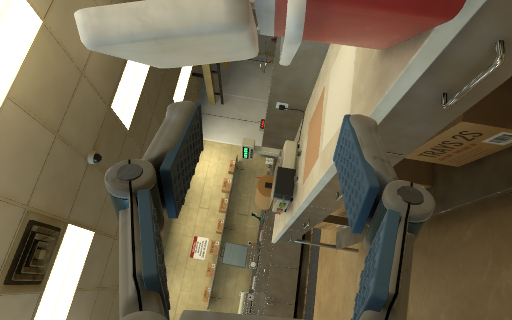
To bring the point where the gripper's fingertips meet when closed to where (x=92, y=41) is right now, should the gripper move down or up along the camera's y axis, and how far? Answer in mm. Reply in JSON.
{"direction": "up", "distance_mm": 162}

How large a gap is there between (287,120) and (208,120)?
5.293 m

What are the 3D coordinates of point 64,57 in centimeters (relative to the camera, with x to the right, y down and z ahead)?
(-152.6, -81.7, 261.5)

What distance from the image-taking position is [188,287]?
623.5 centimetres

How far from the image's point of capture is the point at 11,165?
2.247m

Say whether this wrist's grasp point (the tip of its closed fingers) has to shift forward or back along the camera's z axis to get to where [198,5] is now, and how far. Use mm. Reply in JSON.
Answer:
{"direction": "forward", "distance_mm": 307}

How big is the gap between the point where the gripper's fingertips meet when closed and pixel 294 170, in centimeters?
189.9

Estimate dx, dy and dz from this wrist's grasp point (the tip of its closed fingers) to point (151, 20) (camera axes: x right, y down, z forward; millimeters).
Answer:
(-149, -186, 314)

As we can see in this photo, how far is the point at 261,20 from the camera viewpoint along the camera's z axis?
623 mm

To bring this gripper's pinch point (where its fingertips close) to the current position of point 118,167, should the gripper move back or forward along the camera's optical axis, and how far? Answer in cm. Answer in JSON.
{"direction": "back", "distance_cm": 3.4}

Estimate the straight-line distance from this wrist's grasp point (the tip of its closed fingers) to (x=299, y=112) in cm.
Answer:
216.0

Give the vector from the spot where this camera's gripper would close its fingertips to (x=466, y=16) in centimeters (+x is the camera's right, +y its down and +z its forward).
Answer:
(30.6, -20.7, 35.0)

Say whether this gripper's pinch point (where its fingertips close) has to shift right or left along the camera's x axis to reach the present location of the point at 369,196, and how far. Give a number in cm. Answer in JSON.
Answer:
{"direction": "right", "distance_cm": 3.1}

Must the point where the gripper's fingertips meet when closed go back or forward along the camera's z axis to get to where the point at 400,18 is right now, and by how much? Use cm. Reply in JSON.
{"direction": "forward", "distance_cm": 35.2}

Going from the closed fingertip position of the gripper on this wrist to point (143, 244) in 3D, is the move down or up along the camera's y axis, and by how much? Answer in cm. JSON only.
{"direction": "down", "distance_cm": 2.6}

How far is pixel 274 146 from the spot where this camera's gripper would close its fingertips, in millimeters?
2735

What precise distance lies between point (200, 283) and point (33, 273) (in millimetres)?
4004

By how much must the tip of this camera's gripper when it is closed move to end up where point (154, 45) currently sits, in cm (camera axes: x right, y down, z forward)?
(-16.1, -17.0, 36.8)

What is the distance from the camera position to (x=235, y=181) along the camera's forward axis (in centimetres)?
700.0

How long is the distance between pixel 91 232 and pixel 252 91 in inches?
203.99
